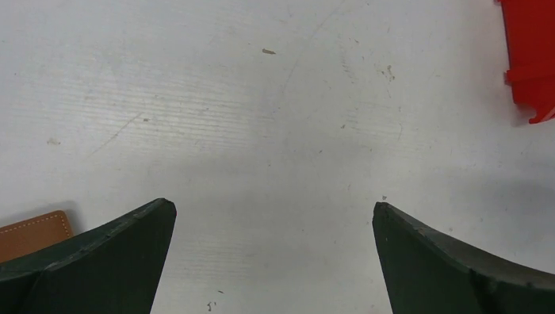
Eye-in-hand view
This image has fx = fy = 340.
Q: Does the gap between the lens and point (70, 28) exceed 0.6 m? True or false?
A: false
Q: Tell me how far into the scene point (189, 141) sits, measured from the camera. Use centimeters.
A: 30.3 cm
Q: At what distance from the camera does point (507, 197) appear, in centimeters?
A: 39.6 cm
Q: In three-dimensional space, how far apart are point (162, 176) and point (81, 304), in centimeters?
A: 22.1 cm
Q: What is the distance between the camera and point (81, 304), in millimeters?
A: 83 mm
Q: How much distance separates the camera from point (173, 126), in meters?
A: 0.299 m
